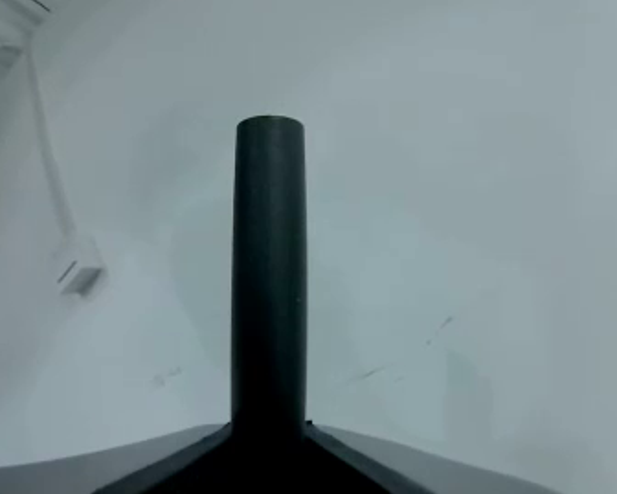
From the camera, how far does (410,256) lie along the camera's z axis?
325 mm

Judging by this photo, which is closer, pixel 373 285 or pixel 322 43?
pixel 373 285

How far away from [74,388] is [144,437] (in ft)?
0.654

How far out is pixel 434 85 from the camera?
351mm

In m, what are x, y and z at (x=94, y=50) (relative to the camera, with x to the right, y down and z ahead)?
(-0.529, -0.535, 0.522)

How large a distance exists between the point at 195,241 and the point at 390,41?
418mm

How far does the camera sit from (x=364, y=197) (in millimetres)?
345

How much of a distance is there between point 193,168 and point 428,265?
1.167 feet

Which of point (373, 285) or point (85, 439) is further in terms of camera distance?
point (85, 439)

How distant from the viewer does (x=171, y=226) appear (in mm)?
389

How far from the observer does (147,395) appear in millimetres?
356

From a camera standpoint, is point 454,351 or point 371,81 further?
point 371,81

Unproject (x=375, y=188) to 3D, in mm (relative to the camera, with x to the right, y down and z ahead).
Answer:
(84, -73, 344)

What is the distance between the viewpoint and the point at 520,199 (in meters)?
0.311

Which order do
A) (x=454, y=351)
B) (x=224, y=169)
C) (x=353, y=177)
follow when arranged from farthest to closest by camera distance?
1. (x=224, y=169)
2. (x=353, y=177)
3. (x=454, y=351)

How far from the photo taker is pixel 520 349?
0.284 m

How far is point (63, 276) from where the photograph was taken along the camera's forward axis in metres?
0.372

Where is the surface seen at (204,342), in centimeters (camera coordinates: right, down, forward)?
(-14.4, 13.3, 35.3)

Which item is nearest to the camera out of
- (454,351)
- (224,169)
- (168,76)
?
(454,351)

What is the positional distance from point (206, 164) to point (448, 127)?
1.116ft

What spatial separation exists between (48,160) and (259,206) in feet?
2.445

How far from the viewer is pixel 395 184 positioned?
340mm

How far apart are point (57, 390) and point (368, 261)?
0.665 m
